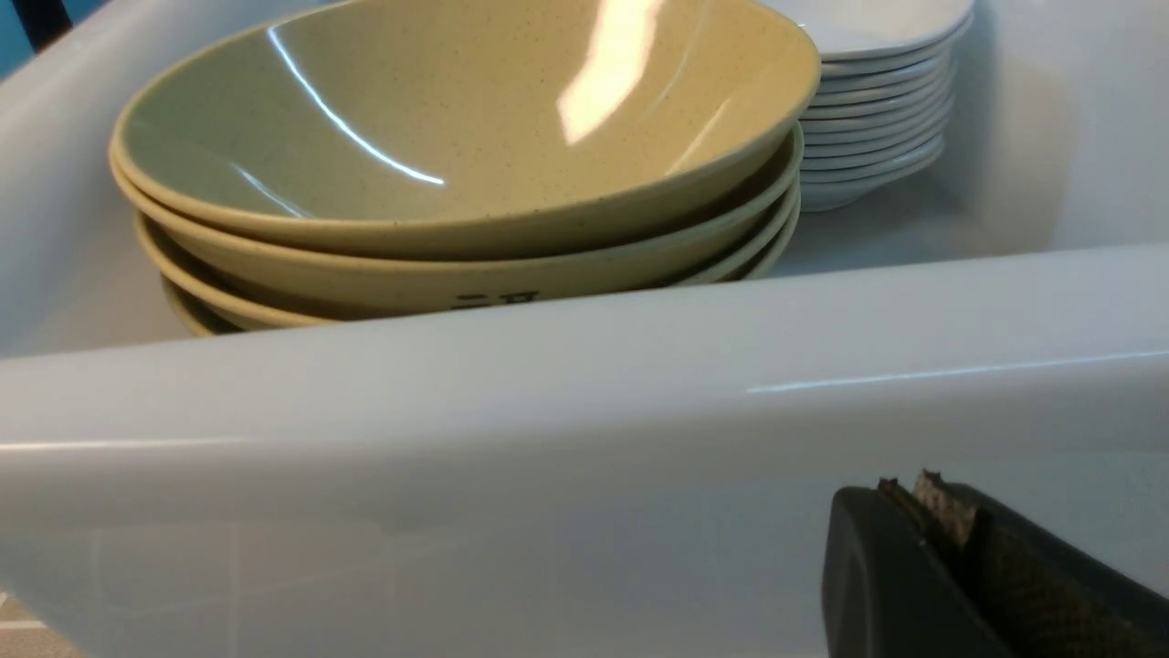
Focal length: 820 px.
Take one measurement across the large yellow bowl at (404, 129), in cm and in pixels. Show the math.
Real size ≈ 18.8 cm
Edges: (115, 130), (789, 130)
Size in the image = 789 − 115 = 674 px
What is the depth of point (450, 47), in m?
0.356
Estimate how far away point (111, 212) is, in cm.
24.9
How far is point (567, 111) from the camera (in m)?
0.352
